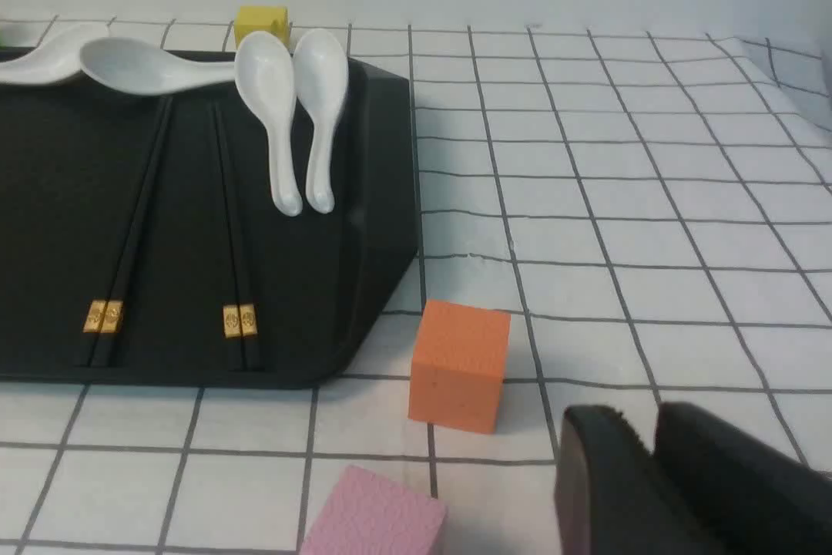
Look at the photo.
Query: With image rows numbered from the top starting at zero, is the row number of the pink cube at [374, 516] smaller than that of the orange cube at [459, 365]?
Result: no
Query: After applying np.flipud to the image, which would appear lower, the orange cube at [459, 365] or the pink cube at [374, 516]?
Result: the orange cube
